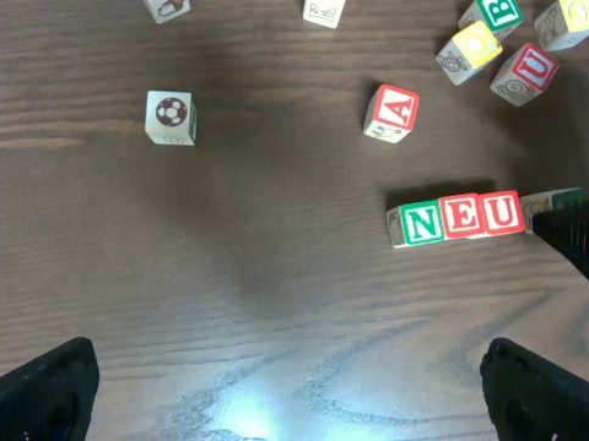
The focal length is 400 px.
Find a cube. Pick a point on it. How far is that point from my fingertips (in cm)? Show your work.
Where the fingertips would meet: pixel (281, 362), depth ≈ 9.5 cm
Cube: pixel (169, 123), depth ≈ 27.4 cm
Forward = object depth − fingertip depth = 27.4 − 9.5 = 17.9 cm
Right of the fingertips ≈ -7.9 cm
Down from the fingertips ≈ -10.1 cm
Total distance = √(forward² + right² + down²) = √(17.9² + (-7.9)² + (-10.1)²) = 22.0 cm
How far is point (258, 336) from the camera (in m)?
0.291
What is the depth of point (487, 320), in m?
0.305
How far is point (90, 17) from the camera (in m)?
0.309
